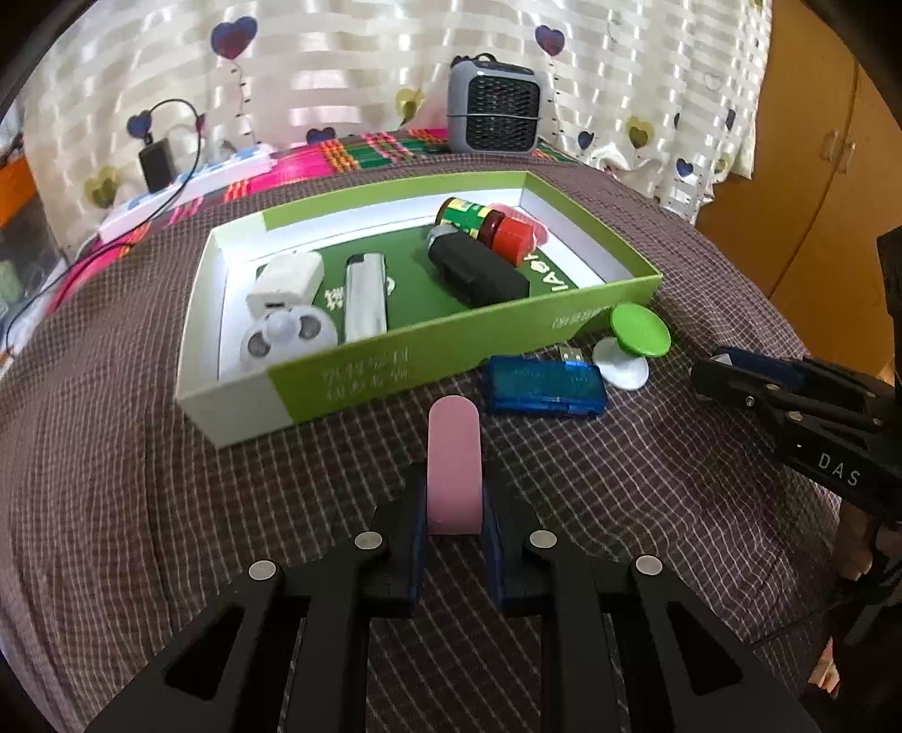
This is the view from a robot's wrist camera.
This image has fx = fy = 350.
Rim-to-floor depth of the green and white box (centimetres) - 3.4 centimeters
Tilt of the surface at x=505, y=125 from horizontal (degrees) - 85°
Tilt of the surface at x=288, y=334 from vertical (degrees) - 75°
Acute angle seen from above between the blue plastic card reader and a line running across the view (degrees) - 0°
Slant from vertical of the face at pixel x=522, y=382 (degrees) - 87°
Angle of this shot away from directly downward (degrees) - 39°
